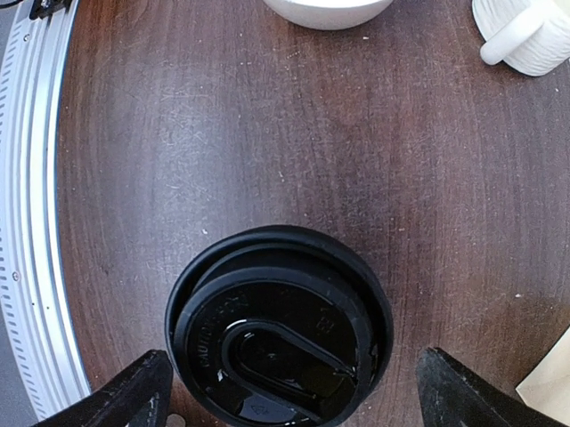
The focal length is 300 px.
### Right or left: which way to slide the gripper toward the cream mug seen at (525, 33)?
right

### Looking down the gripper's axis, how far ahead of the tips is the cream mug seen at (525, 33)? Answer in centimeters. A rough figure will do.
about 11 cm

### Could you tell me the side and height adjustment to line the gripper up with the white bowl seen at (313, 13)? Answer in centimeters. A rough figure will do.
right: 1 cm; up: 13 cm

### What advance is still needed to bring the fingertips level with the white bowl seen at (313, 13)? Answer in centimeters. A rough figure will do.
about 13 cm

### Looking through the gripper camera, what's the vertical distance between the gripper's aim line and the cream mug seen at (525, 33)? Answer in centimeters. A rough figure will do.
up: 14 cm

